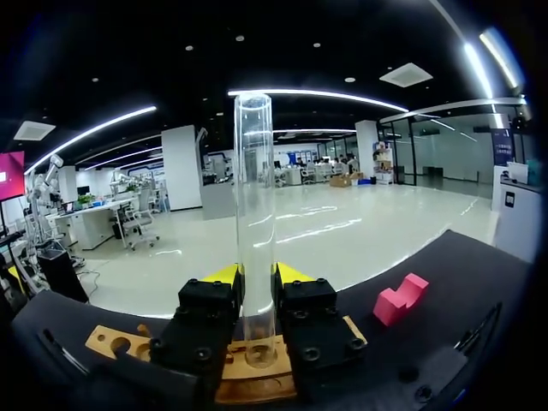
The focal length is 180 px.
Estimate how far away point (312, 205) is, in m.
3.860
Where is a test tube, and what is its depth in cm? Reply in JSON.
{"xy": [253, 141], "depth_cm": 9.1}
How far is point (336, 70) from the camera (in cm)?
274.4
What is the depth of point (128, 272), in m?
1.600
